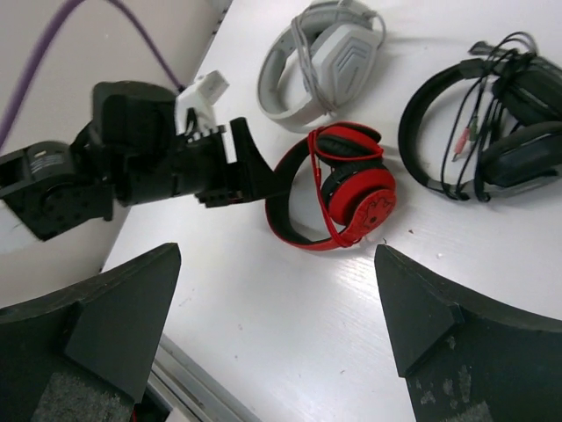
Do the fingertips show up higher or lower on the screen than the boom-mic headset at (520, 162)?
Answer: The fingertips are lower in the 2D image.
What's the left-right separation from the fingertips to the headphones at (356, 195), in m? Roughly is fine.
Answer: Estimate: 0.08 m right.
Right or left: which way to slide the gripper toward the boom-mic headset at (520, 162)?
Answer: Right, I think.
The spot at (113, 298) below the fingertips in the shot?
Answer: Yes.
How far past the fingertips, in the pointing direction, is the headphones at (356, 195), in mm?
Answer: I'd say 178 mm.
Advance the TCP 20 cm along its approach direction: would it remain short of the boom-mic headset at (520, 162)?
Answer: no
